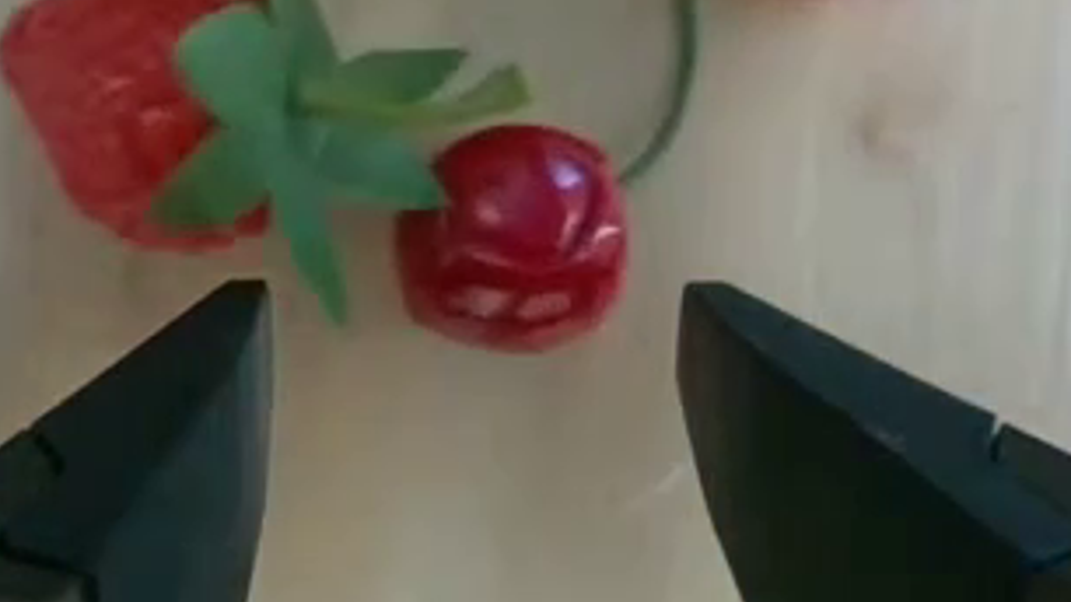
Judging by the image, how wide do you think the cherry is? Tell me briefly.
Answer: roughly 2.4 centimeters
Quick one: depth of the cherry? Tell me briefly.
Answer: Roughly 11.3 centimeters from the viewpoint.
